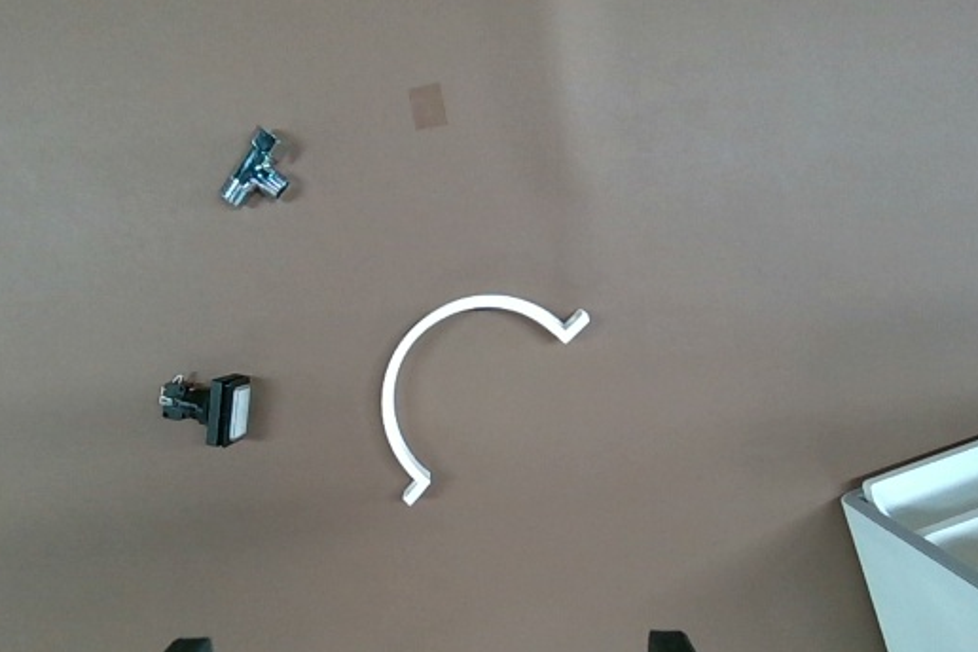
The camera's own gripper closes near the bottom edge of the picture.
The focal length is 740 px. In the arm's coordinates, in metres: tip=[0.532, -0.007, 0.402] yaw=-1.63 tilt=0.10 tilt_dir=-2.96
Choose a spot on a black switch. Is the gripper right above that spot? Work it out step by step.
Black switch: pixel (217, 410)
Where the gripper would land: (455, 356)
Gap right in the image: about -0.176 m
Gap up in the image: about -0.030 m
Image right, in the arm's axes = (cos(yaw), sin(yaw)) = (cos(-1.63), sin(-1.63)) = (-0.059, -0.998)
Image up, in the arm's axes = (-sin(yaw), cos(yaw)) = (0.998, -0.059)
Move = gap right * image right + gap up * image up = -0.176 * (-0.059, -0.998) + (-0.030) * (0.998, -0.059) = (-0.020, 0.177) m
Goal = tip + move = (0.532, -0.007) + (-0.020, 0.177) = (0.512, 0.170) m
Length of the move = sqrt((-0.020)^2 + 0.177^2) = 0.178 m
Lined up (within 0.02 m)? 0.178 >= 0.02, so no
